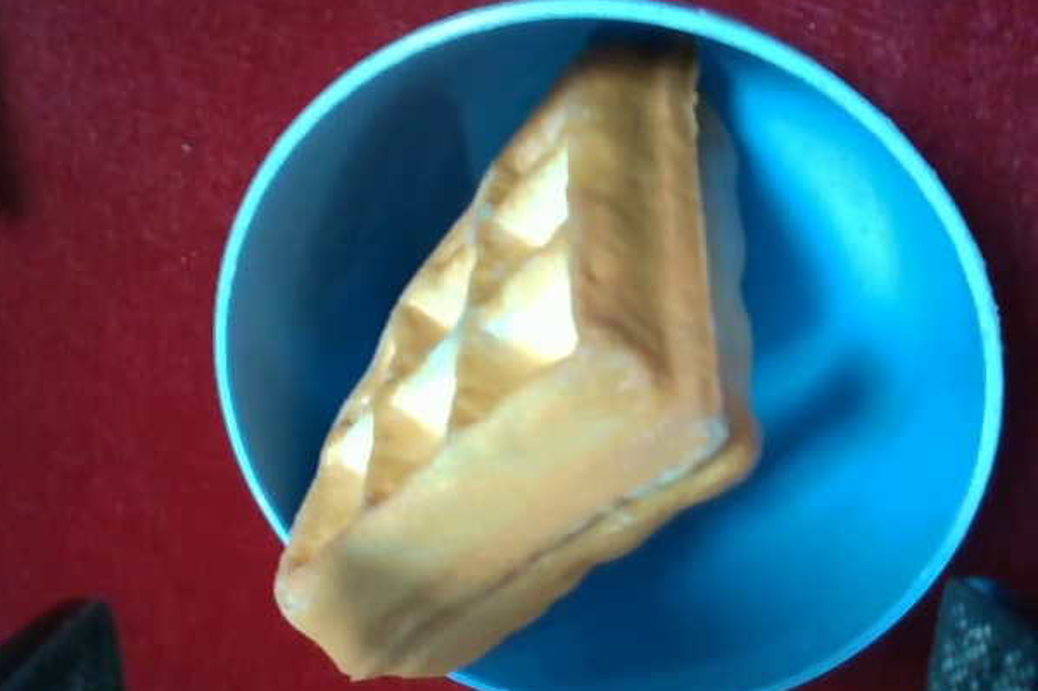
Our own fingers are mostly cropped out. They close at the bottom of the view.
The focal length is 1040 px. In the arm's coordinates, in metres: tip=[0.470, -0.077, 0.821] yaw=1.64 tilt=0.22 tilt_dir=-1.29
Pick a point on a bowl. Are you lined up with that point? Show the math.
Bowl: pixel (779, 577)
Where the gripper would land: (547, 572)
Offset right in the picture ≈ 0.034 m
Offset up in the picture ≈ -0.026 m
Picture right, in the arm's axes = (cos(yaw), sin(yaw)) = (cos(1.64), sin(1.64)) = (-0.069, 0.998)
Picture up, in the arm's axes = (-sin(yaw), cos(yaw)) = (-0.998, -0.069)
Move = offset right · picture right + offset up · picture up = 0.034 · (-0.069, 0.998) + (-0.026) · (-0.998, -0.069) = (0.024, 0.036) m
New position = tip + move = (0.470, -0.077) + (0.024, 0.036) = (0.494, -0.041) m
Distance to move = √(0.024² + 0.036²) = 0.043 m
Lined up (within 0.02 m)? 0.043 ≥ 0.02, so no
